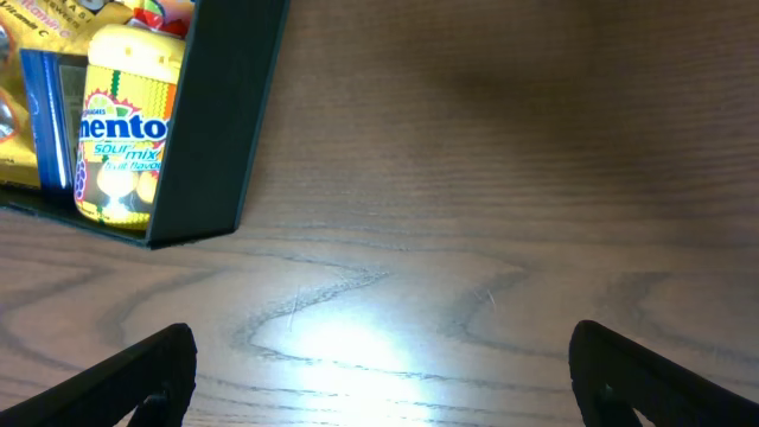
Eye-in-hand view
Tell me whether the blue Oreo pack sits left of the fingers. Reply YES or NO.
YES.
Tell me how much farther the gripper must advance to line up with the blue Oreo pack. Use a full sentence.
Only counting the approach direction, the blue Oreo pack is forward of the fingertip plane by 130 mm.
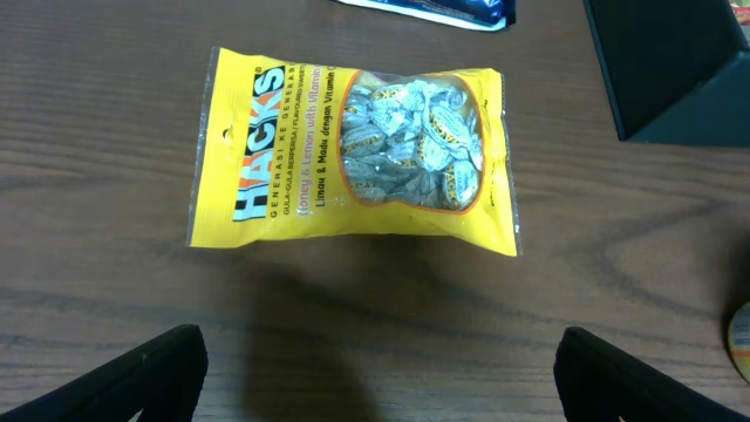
Tell me whether the bag located at 345,151 sits left of the fingers. Reply YES or NO.
YES.
Tell me how much farther the gripper must advance to line up with the bag located at 345,151. Use a full sentence.
Only counting the approach direction, the bag located at 345,151 is forward of the fingertip plane by 109 mm.
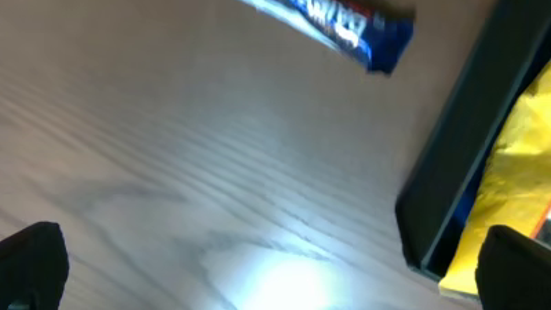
Tell me whether the blue Oreo pack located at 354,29 sits left of the fingers. Reply YES or NO.
NO.
Tell me how much farther the gripper must advance to line up with the blue Oreo pack. Use a full sentence.
Only counting the approach direction, the blue Oreo pack is forward of the fingertip plane by 165 mm.
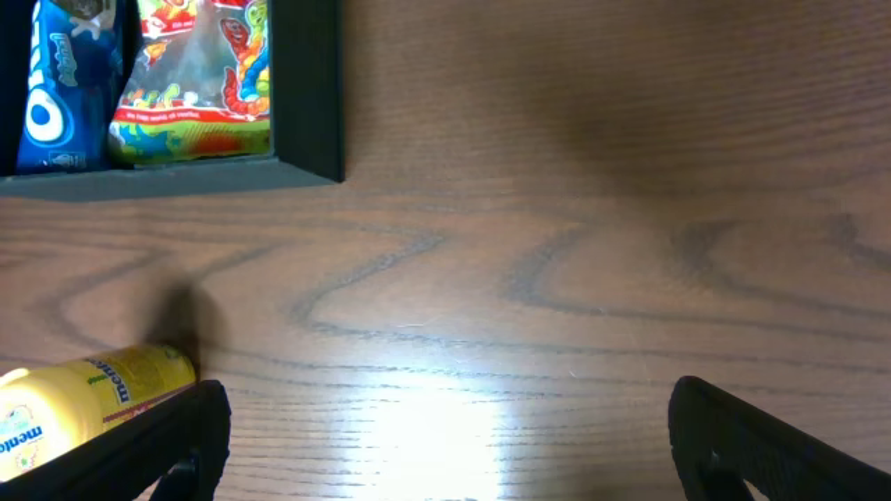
Tell me whether the blue Oreo pack sits left of the fingers. Reply YES or NO.
YES.
Tell me how much farther the gripper must advance to line up with the blue Oreo pack. Use a full sentence.
Only counting the approach direction, the blue Oreo pack is forward of the fingertip plane by 209 mm.
